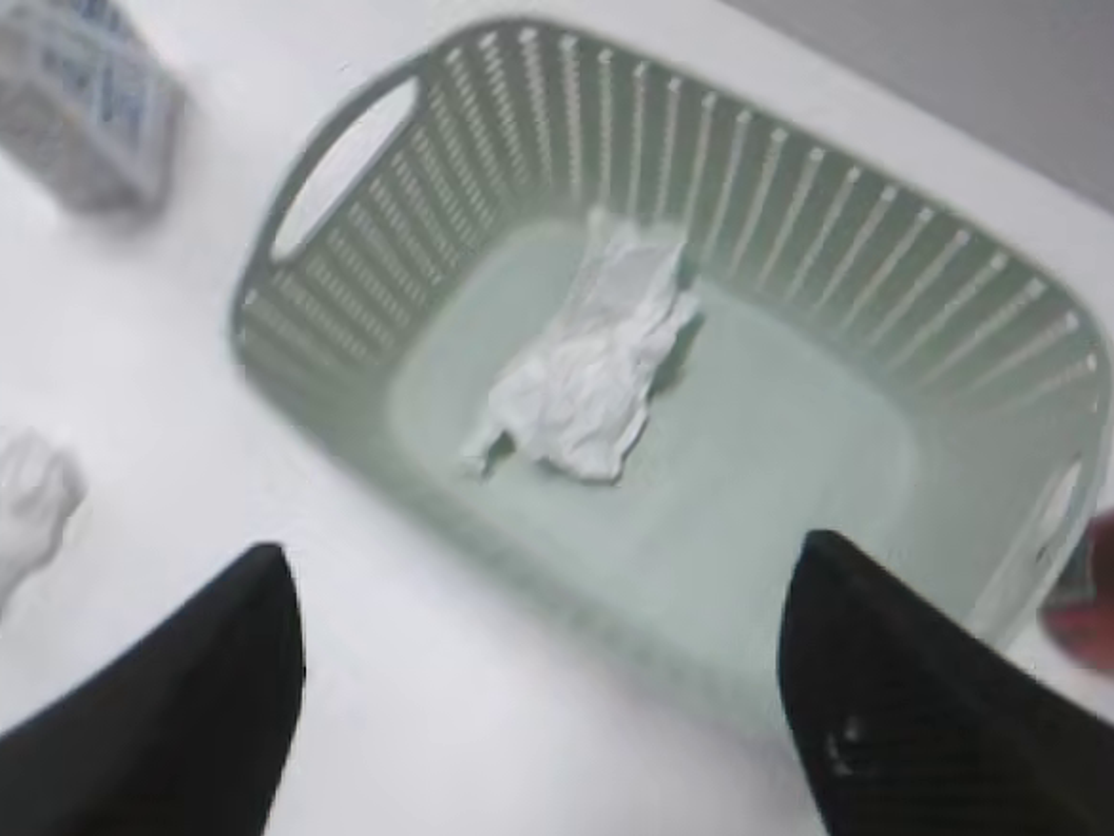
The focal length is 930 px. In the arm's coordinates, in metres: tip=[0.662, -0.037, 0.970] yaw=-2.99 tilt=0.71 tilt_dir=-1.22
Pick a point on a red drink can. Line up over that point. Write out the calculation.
Red drink can: at (1111, 589)
Going straight down, the gripper lands at: (624, 648)
Offset right in the image ≈ 0.128 m
Offset up in the image ≈ 0.013 m
Image right, in the arm's axes = (cos(yaw), sin(yaw)) = (cos(-2.99), sin(-2.99)) = (-0.989, -0.151)
Image up, in the arm's axes = (-sin(yaw), cos(yaw)) = (0.151, -0.989)
Move = offset right × image right + offset up × image up = 0.128 × (-0.989, -0.151) + 0.013 × (0.151, -0.989) = (-0.125, -0.032) m
Target = tip + move = (0.662, -0.037) + (-0.125, -0.032) = (0.537, -0.069) m
Distance to move = √((-0.125)² + (-0.032)²) = 0.129 m
Lined up before moving (within 0.02 m)? 0.129 ≥ 0.02, so no
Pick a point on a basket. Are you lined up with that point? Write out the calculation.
Basket: at (320, 361)
Going straight down, the gripper lands at: (624, 648)
Offset right in the image ≈ -0.088 m
Offset up in the image ≈ 0.085 m
Image right, in the arm's axes = (cos(yaw), sin(yaw)) = (cos(-2.99), sin(-2.99)) = (-0.989, -0.151)
Image up, in the arm's axes = (-sin(yaw), cos(yaw)) = (0.151, -0.989)
Move = offset right × image right + offset up × image up = -0.088 × (-0.989, -0.151) + 0.085 × (0.151, -0.989) = (0.100, -0.071) m
Target = tip + move = (0.662, -0.037) + (0.100, -0.071) = (0.762, -0.108) m
Distance to move = √(0.100² + (-0.071)²) = 0.123 m
Lined up (within 0.02 m)? 0.123 ≥ 0.02, so no
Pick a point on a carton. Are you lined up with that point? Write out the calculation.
Carton: at (65, 107)
Going straight down, the gripper lands at: (624, 648)
Offset right in the image ≈ -0.168 m
Offset up in the image ≈ 0.167 m
Image right, in the arm's axes = (cos(yaw), sin(yaw)) = (cos(-2.99), sin(-2.99)) = (-0.989, -0.151)
Image up, in the arm's axes = (-sin(yaw), cos(yaw)) = (0.151, -0.989)
Move = offset right × image right + offset up × image up = -0.168 × (-0.989, -0.151) + 0.167 × (0.151, -0.989) = (0.191, -0.140) m
Target = tip + move = (0.662, -0.037) + (0.191, -0.140) = (0.853, -0.177) m
Distance to move = √(0.191² + (-0.140)²) = 0.237 m
Lined up (within 0.02 m)? 0.237 ≥ 0.02, so no
